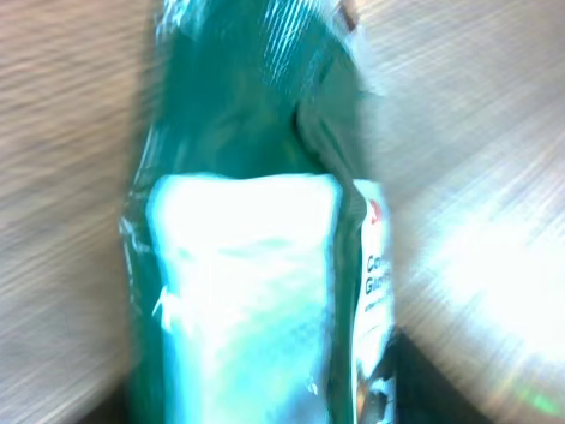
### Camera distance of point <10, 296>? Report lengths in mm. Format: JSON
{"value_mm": 111}

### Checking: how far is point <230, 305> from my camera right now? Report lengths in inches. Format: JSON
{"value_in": 4.9}

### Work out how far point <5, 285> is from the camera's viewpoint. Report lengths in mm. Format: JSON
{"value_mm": 110}

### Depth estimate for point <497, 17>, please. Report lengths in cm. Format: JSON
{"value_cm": 21.4}

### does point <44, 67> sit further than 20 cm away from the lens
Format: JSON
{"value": false}

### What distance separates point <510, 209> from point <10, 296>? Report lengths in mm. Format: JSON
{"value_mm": 246}

